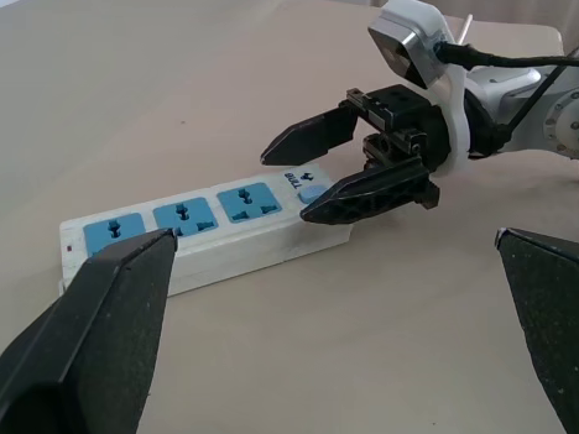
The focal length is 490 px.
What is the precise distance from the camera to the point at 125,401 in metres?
0.07

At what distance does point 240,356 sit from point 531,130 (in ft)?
0.79

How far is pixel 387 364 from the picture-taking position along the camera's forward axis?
257 mm

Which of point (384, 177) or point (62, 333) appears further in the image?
point (384, 177)

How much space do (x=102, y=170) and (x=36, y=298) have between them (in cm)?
14.0

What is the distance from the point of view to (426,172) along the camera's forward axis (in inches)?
11.29

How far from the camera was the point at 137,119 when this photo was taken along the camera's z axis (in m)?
0.47

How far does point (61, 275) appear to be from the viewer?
30.9cm

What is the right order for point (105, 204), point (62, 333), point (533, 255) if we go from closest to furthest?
point (62, 333) < point (533, 255) < point (105, 204)

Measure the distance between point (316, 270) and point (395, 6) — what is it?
166 mm

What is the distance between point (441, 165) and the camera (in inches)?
12.49

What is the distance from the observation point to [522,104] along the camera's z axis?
0.31 metres

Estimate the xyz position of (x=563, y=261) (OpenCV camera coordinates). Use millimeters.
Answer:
(45, 7, 79)

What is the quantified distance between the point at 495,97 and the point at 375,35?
0.304 feet

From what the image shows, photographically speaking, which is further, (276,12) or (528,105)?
(276,12)

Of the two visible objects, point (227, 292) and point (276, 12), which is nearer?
point (227, 292)

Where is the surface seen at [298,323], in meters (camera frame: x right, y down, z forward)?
(0.005, 0.061, 0.278)

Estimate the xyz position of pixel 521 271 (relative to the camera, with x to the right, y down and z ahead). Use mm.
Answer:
(45, 10, 93)

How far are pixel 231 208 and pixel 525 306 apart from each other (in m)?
0.23

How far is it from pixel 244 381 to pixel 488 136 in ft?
0.71

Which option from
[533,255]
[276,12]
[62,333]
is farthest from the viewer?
[276,12]

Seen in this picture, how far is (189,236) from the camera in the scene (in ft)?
0.95

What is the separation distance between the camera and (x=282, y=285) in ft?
0.99
